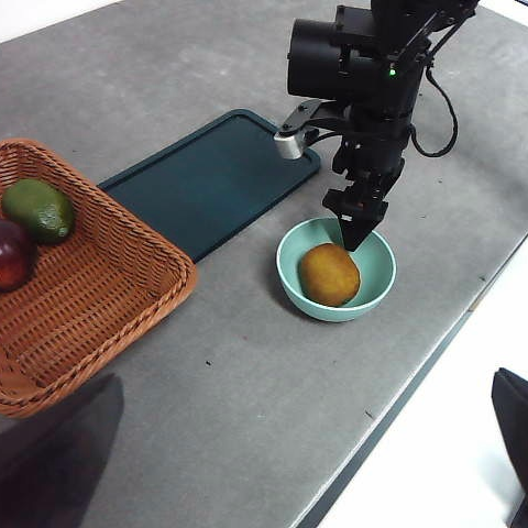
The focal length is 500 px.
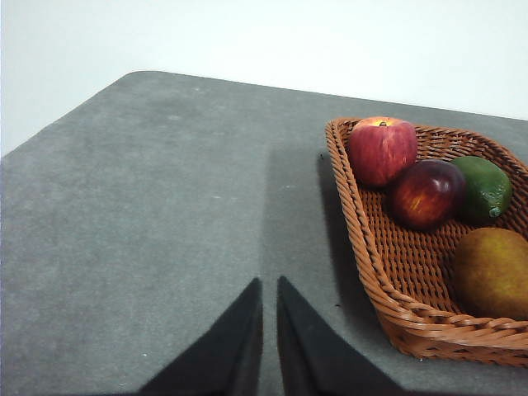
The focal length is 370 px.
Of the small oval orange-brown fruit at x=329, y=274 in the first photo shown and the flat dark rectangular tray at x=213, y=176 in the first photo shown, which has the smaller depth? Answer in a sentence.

From the camera's viewpoint, the closer of the small oval orange-brown fruit at x=329, y=274 in the first photo shown and the flat dark rectangular tray at x=213, y=176 in the first photo shown is the small oval orange-brown fruit.

